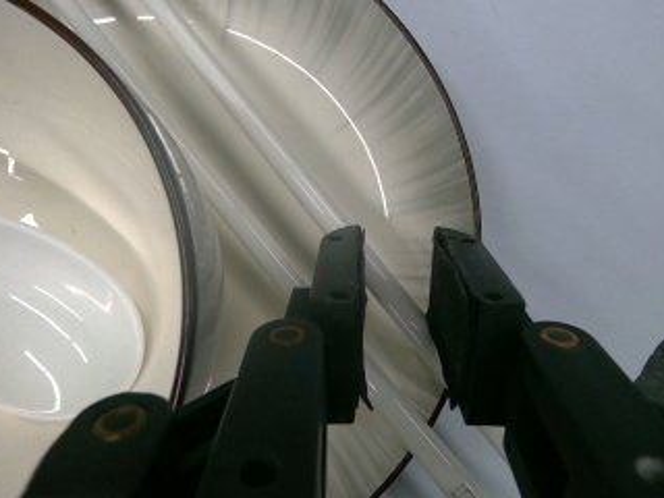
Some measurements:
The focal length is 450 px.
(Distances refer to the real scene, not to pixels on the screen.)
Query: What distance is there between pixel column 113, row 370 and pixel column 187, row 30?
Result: 10.1 cm
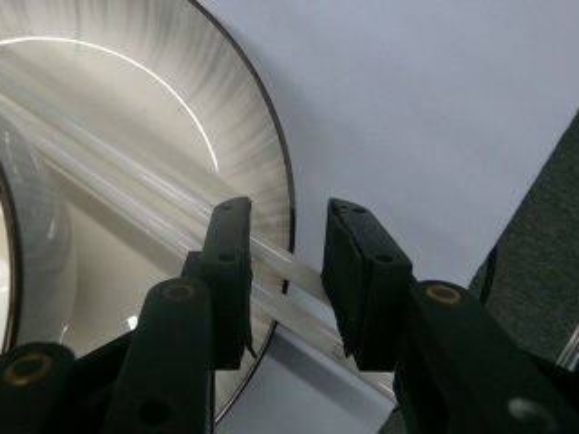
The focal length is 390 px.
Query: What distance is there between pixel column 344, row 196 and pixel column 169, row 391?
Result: 11.9 cm
